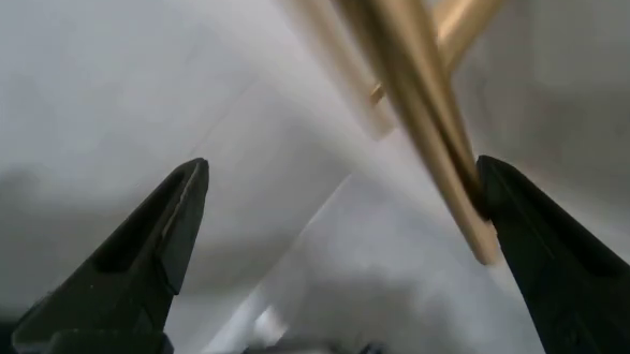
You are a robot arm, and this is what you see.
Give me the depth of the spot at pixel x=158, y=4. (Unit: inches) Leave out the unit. 18.8
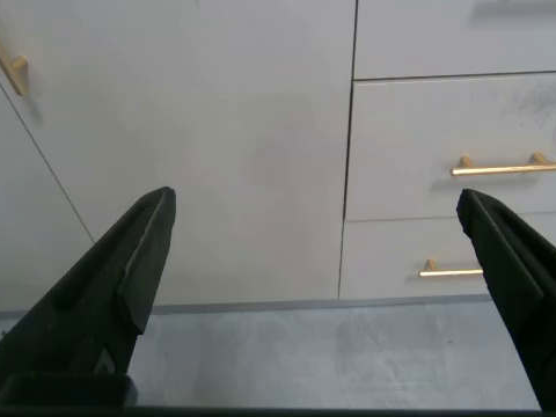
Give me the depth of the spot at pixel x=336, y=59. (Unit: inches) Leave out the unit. 18.2
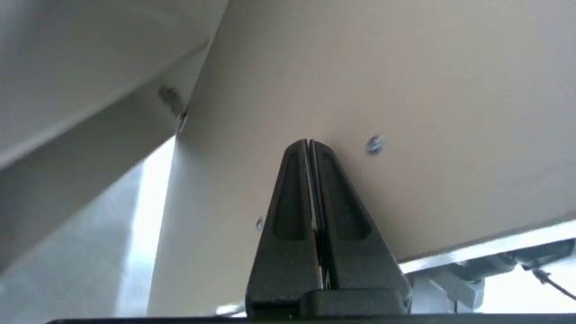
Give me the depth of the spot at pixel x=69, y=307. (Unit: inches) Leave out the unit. 22.1
